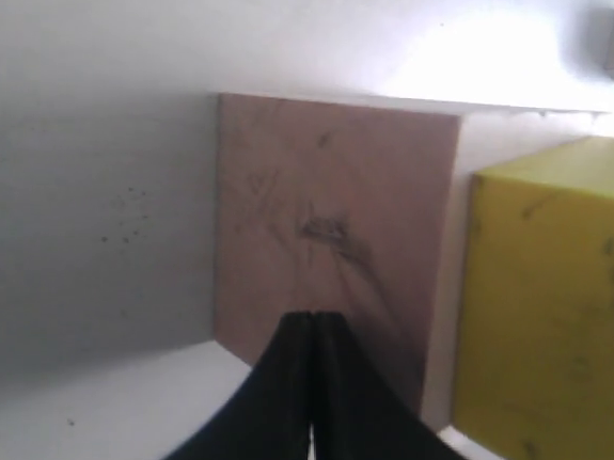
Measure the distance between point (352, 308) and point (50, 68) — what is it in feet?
0.284

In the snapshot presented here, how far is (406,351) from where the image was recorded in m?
0.104

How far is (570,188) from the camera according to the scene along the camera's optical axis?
0.087 meters

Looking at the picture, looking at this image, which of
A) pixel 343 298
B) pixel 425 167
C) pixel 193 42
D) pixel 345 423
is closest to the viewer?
pixel 345 423

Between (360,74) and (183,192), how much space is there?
0.080 m

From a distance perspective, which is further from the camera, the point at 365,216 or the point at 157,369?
the point at 157,369

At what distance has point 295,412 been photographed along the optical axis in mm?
79

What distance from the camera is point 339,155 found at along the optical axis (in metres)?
0.113

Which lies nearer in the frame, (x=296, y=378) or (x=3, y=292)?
(x=296, y=378)

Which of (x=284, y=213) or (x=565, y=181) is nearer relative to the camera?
(x=565, y=181)

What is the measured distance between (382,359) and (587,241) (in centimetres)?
4.5

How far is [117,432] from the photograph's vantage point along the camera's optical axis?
6.09 inches

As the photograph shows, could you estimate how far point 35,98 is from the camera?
11.9 centimetres

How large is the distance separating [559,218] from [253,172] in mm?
77

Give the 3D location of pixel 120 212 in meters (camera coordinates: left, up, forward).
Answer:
(0.049, 0.005, 0.138)

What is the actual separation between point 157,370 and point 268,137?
7.9cm

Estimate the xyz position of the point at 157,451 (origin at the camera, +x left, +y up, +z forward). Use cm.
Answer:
(4.6, -6.8, 16.6)

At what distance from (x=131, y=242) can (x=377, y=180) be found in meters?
0.073

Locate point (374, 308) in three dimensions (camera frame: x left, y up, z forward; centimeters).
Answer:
(-1.4, -1.6, 10.9)

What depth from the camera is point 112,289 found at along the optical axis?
0.467 feet

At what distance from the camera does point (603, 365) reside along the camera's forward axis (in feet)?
0.287

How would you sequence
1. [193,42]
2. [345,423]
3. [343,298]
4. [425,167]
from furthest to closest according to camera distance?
[193,42] → [343,298] → [425,167] → [345,423]

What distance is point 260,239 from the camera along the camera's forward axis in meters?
0.140
